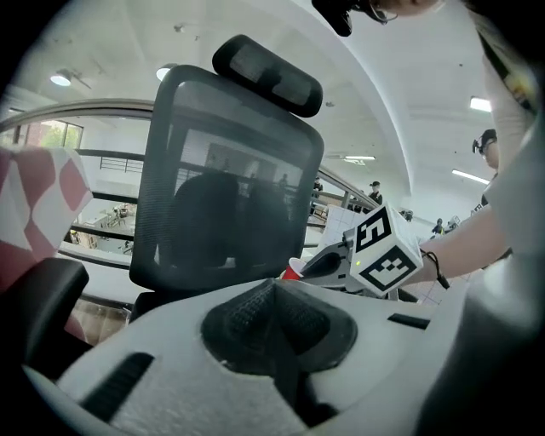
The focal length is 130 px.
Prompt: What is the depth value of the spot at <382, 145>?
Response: I'd estimate 122 inches.

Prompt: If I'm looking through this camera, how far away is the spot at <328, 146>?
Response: The depth is 191 inches.

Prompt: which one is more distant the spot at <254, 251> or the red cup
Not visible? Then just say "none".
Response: The spot at <254, 251> is further.

